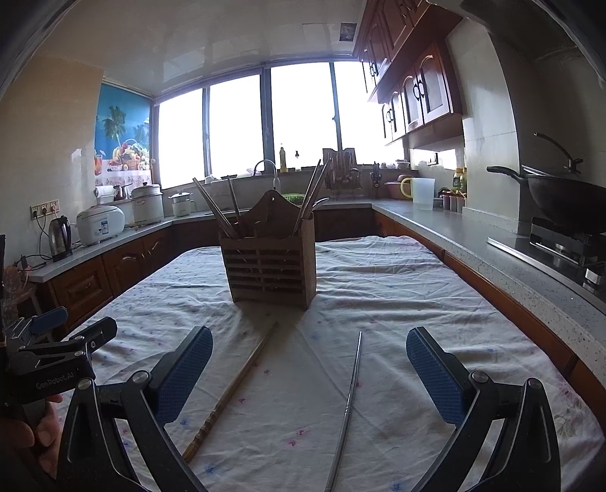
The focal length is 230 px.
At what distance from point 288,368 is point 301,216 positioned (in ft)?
0.65

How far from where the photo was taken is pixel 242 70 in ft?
5.21

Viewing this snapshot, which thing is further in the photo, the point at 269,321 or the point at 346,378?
the point at 269,321

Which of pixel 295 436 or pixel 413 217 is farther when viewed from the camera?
pixel 413 217

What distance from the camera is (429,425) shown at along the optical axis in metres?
0.13

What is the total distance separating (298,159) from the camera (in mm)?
1916

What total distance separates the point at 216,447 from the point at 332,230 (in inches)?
56.25

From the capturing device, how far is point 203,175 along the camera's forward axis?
1933mm

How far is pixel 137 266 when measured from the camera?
1.08 m

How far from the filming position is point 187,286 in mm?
434

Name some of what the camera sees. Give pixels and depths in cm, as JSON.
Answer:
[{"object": "cloth-covered table", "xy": [398, 295], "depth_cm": 35.1}, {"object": "wooden chopstick", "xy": [233, 390], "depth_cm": 19.0}, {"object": "metal chopstick", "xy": [349, 401], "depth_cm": 17.6}, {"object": "slatted wooden utensil holder", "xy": [271, 267], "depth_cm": 33.4}]

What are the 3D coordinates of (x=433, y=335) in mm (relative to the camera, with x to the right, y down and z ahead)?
(154, 93, 245)

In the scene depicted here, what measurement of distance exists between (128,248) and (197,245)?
538 millimetres

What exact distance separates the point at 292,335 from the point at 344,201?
138.6cm

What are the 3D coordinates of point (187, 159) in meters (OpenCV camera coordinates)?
(-1.152, -0.955, 1.877)

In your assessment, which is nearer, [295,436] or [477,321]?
[295,436]

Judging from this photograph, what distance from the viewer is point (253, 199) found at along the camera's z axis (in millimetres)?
1859

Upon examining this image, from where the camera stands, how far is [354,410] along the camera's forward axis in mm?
165
